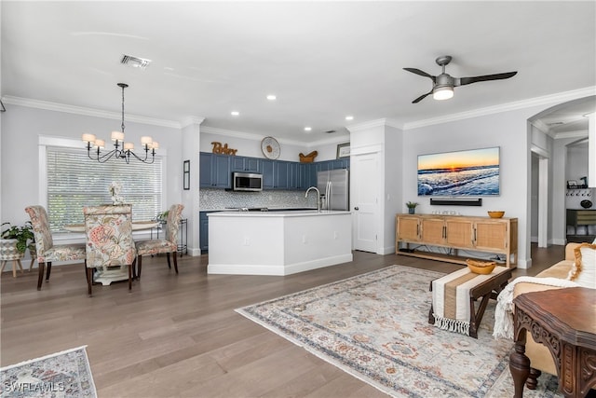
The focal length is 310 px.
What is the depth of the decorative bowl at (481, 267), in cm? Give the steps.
Edges: (466, 262), (496, 265)
True span ≈ 28.7 cm
Span in pixels = √((496 - 466)² + (265 - 262)²) = 30 px
Depth = focal length · true span / span in pixels = 310 · 28.7 / 30 = 296.6 cm
